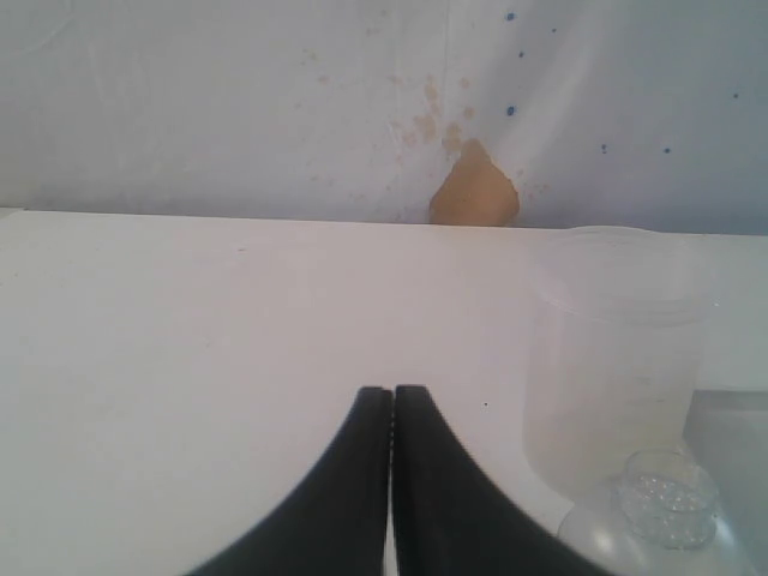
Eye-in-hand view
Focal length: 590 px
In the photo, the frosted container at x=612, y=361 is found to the right of the gripper.
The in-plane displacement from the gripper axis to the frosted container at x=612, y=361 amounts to 4.5 in to the right and 3.2 in down.
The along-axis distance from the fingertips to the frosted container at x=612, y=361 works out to 6.4 in.
